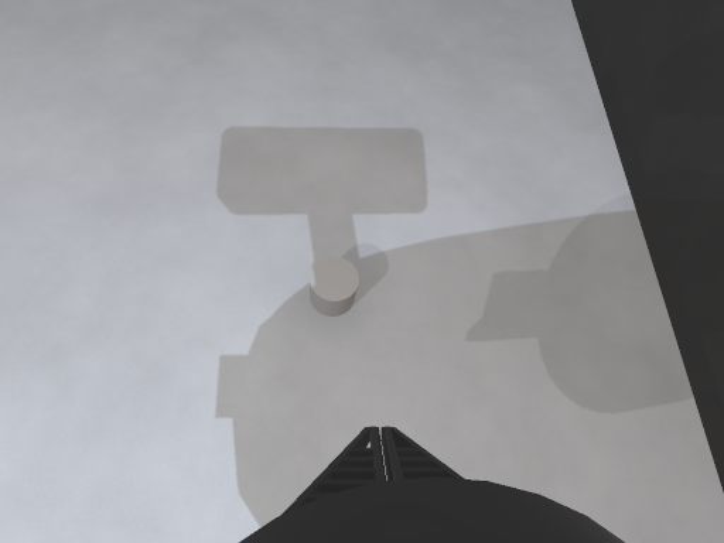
To be in line with the cap, the fingertips should slide 19 mm left.
The axial distance from the jaws to the cap is 71 mm.
The along-axis distance from the fingertips to the spot at <458, 238> works out to 119 mm.
Relative to the jaws, the side-to-side position of the spot at <458, 238> is 56 mm right.
The horizontal and vertical correction to target the spot at <241, 536> is 55 mm left and 58 mm down.
Centering the tool tip on the spot at <207, 509> calls for a sideways translation of 70 mm left.
